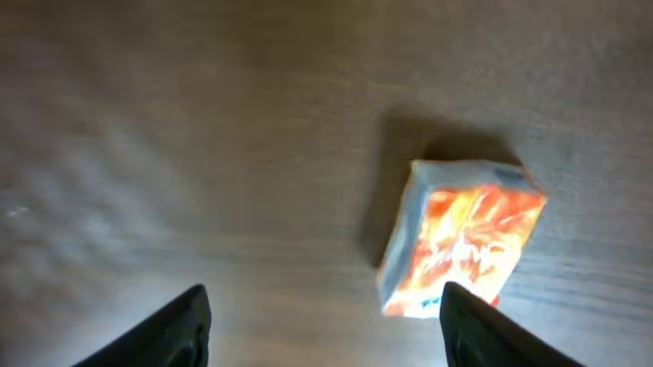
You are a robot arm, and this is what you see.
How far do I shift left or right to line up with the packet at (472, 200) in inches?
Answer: 2.2 in to the right
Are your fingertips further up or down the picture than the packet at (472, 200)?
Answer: Down
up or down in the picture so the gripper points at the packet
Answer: Up
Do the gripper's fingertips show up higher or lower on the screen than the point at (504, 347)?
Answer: Higher
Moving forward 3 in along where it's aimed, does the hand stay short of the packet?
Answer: No
